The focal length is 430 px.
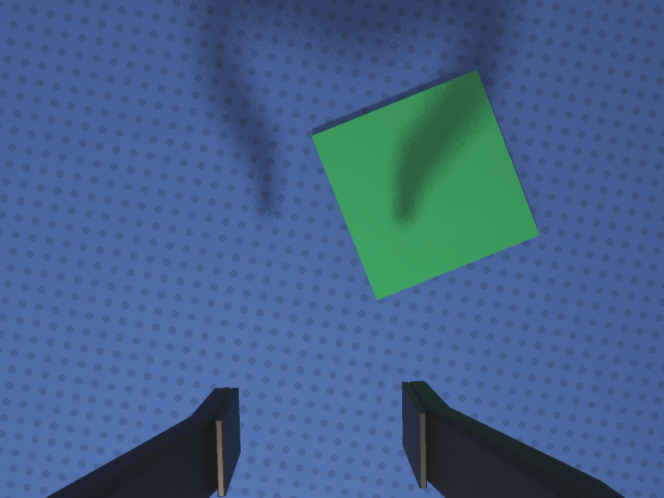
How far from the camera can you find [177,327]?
26.7 centimetres

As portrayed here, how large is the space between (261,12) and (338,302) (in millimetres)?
181

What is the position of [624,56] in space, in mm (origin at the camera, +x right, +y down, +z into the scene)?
(179, -117, 265)

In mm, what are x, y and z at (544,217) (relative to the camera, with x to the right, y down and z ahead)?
(131, -20, 268)

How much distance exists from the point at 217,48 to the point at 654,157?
10.84 inches

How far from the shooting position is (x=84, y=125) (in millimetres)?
261

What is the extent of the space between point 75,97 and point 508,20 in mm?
265

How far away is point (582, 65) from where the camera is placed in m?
0.265

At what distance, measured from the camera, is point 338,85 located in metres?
0.262

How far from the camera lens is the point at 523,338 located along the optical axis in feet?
0.888

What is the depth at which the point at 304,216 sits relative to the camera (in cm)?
26.5

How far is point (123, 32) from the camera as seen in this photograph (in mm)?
259

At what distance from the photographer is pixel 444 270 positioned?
0.855 feet

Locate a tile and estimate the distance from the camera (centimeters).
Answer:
[425,184], 25.8 centimeters

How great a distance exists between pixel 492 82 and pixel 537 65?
1.16 inches
